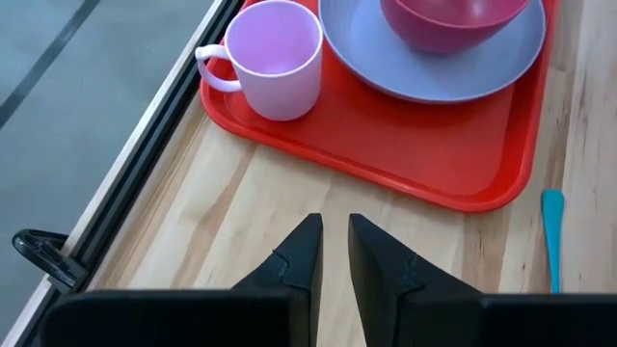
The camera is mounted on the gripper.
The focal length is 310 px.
What horizontal-and-vertical displacement aligns the gripper with the cup seen at (275, 58) (mm)? Answer in JSON. Count left and up as positive.
Answer: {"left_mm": 48, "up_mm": 60}
500 mm forward along the gripper axis — would that still leave it short of the cup seen at (275, 58)? Answer in JSON.
Answer: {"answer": false}
